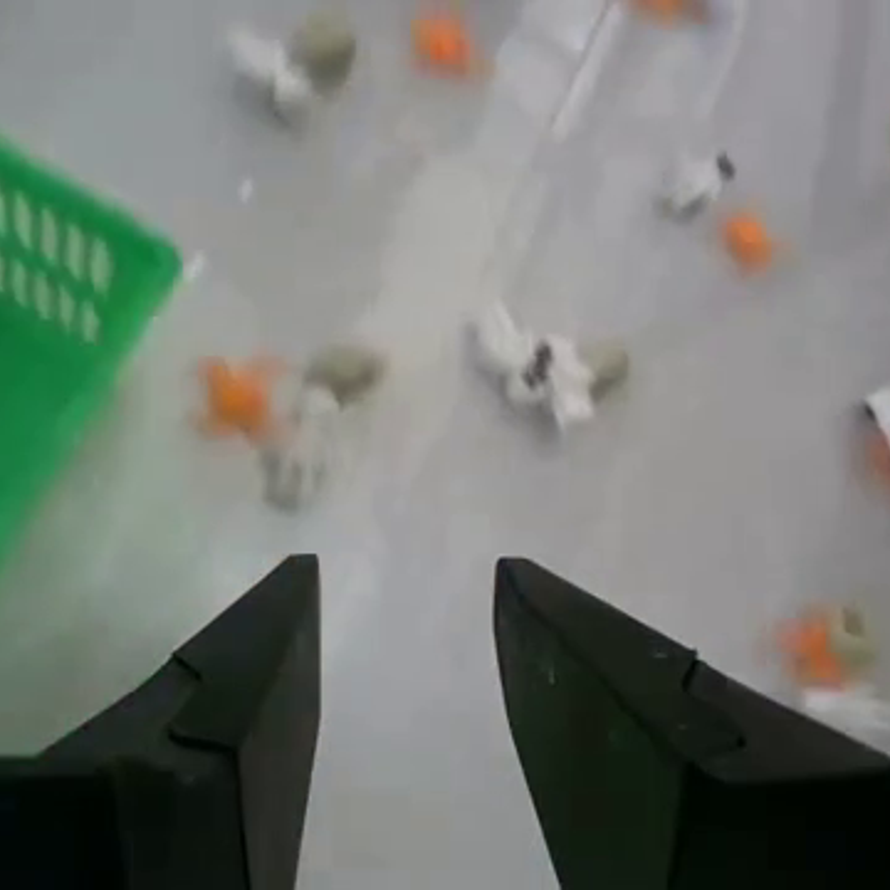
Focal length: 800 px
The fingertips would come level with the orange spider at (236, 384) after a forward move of 5.3 in.
